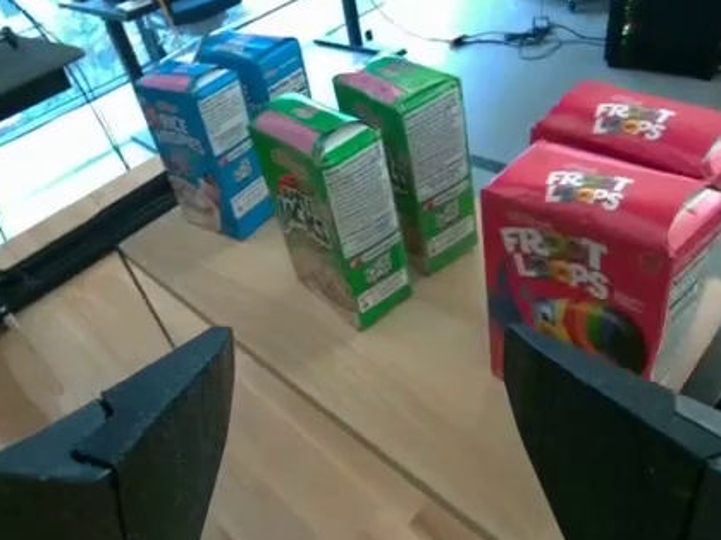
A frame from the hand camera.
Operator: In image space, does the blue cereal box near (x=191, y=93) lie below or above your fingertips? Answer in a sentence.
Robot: The blue cereal box near (x=191, y=93) appears above the fingertips in the picture.
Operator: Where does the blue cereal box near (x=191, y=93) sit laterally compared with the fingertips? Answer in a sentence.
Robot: The TCP must translate sideways to align with the blue cereal box near (x=191, y=93), by 0.096 m left.
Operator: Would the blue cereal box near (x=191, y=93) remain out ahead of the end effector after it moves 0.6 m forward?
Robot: no
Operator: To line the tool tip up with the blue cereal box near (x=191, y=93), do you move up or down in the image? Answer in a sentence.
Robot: Aiming the end effector at the blue cereal box near (x=191, y=93) requires, in the camera image, a move up.
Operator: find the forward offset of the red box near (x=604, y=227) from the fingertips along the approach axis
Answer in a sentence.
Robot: In the pointing direction, the distance still to close between the jaws and the red box near (x=604, y=227) is 0.084 m.
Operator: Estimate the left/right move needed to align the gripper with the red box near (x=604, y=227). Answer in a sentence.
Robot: The side-to-side move that centers the gripper on the red box near (x=604, y=227) is 0.085 m right.
